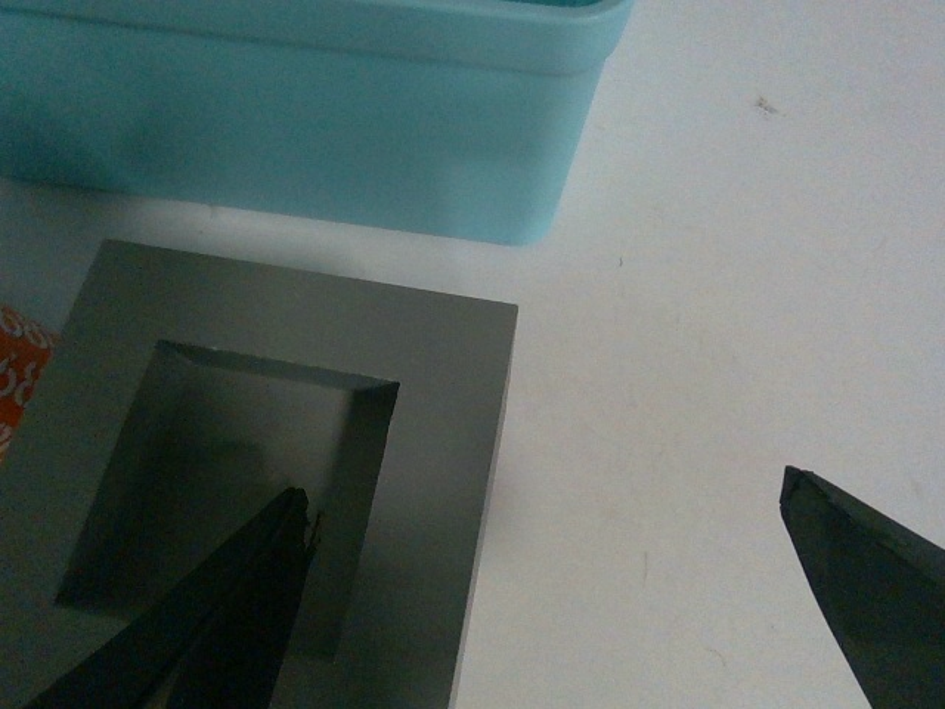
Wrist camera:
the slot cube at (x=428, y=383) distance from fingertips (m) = 0.028
